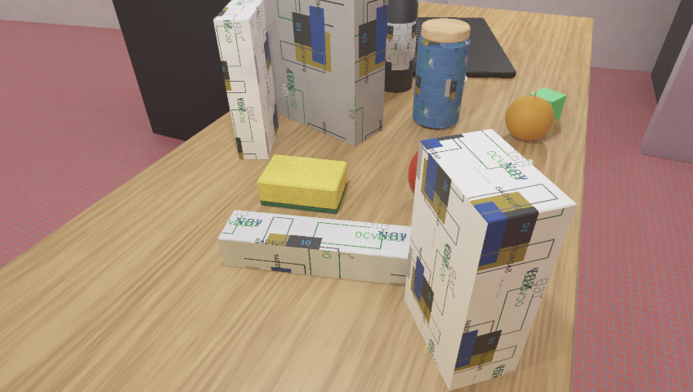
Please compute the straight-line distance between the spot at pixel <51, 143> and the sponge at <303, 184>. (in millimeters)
Just about 2135mm.
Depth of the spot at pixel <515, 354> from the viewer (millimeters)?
The spot at pixel <515, 354> sits about 332mm away.
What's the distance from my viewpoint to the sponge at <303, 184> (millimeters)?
496mm, roughly.
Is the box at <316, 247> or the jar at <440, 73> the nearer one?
Should be the box.
